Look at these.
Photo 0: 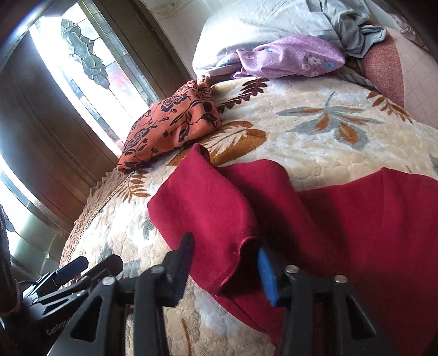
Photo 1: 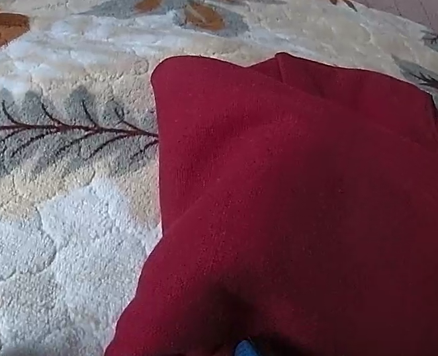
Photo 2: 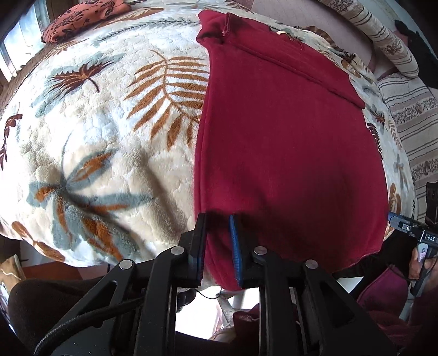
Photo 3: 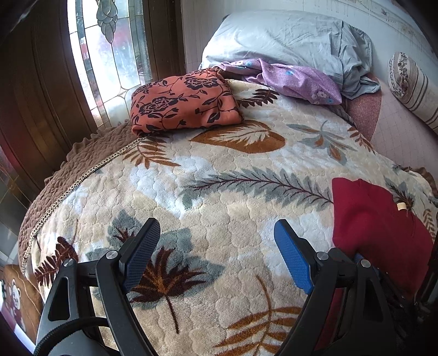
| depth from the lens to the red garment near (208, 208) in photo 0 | 0.15 metres |
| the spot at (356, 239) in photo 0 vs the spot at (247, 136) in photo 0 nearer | the spot at (356, 239) in photo 0 |
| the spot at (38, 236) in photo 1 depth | 0.14 metres |
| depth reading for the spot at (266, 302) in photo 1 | 0.11 metres |
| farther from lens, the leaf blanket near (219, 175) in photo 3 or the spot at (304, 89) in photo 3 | the spot at (304, 89) in photo 3 |
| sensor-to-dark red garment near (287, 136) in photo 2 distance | 0.17 metres |
